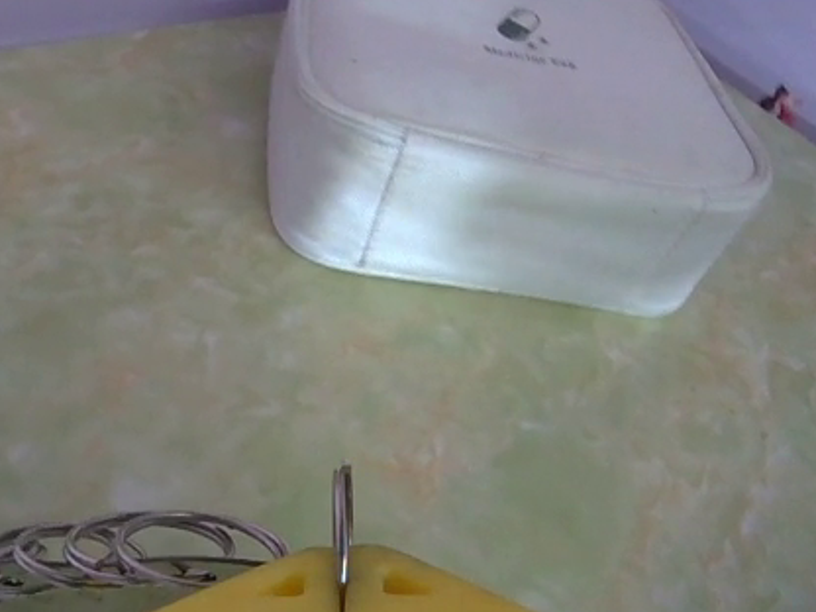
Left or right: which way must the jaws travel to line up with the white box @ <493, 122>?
Right
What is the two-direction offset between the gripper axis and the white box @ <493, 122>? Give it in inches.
Right by 2.7 in and down by 1.3 in
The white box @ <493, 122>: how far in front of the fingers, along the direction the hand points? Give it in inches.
11.6 in
